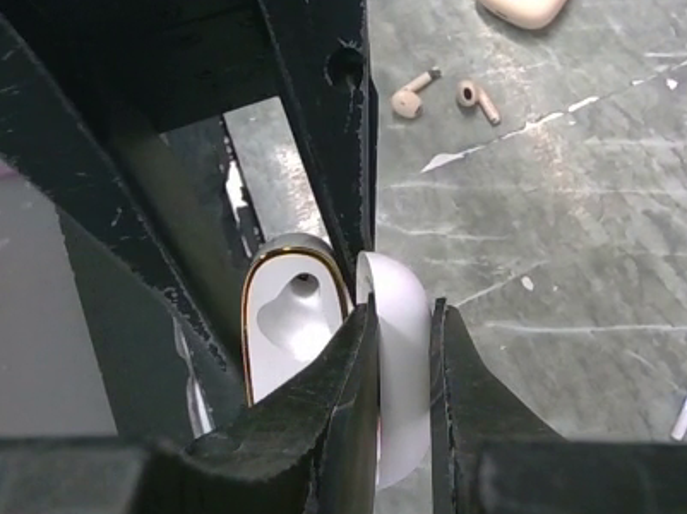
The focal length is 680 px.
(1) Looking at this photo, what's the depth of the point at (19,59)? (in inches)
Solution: About 4.6 inches from the camera.
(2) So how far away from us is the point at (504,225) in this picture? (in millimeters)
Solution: Roughly 377 millimeters from the viewpoint.
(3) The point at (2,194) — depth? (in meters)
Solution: Roughly 0.460 meters from the viewpoint.
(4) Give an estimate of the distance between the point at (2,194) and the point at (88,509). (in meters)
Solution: It's about 0.475 meters.
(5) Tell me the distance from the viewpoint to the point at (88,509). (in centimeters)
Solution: About 3.4 centimeters from the camera.
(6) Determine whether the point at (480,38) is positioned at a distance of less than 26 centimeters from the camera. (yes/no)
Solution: No.
